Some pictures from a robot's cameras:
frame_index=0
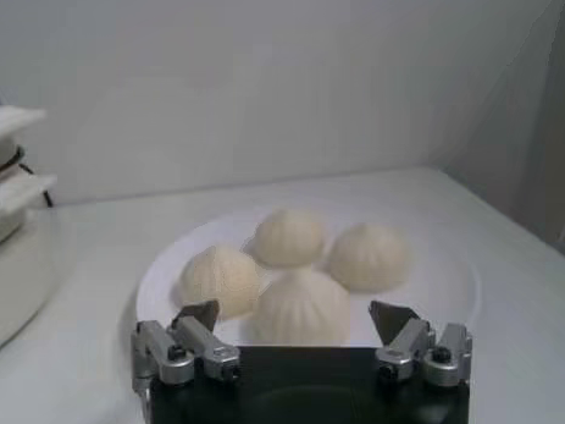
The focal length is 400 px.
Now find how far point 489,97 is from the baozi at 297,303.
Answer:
They're about 0.536m apart.
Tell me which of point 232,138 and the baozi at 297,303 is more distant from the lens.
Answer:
Point 232,138, it's more distant.
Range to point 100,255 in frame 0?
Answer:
The depth is 0.500m.
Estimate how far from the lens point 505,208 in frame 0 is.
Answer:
The camera is 0.762m from point 505,208 in frame 0.
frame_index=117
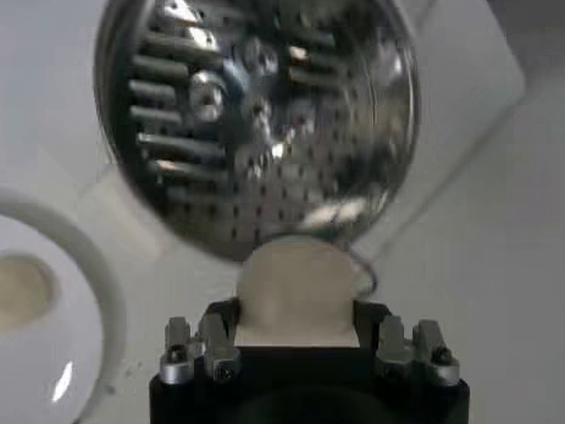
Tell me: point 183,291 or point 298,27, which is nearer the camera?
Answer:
Point 298,27.
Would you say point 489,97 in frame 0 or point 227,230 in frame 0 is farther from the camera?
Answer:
Point 489,97 in frame 0 is further.
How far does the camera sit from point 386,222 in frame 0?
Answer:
Around 0.526m.
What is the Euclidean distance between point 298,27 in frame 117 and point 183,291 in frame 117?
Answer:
About 0.356m.
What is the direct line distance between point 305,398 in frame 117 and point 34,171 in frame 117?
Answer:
Close to 0.460m.
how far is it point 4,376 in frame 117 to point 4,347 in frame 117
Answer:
The distance is about 0.035m.
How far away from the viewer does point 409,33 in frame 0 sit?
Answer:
Estimated at 0.596m.
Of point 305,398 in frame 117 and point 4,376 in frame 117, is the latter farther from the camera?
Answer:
yes
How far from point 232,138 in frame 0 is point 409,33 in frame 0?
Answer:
Straight line: 0.310m.
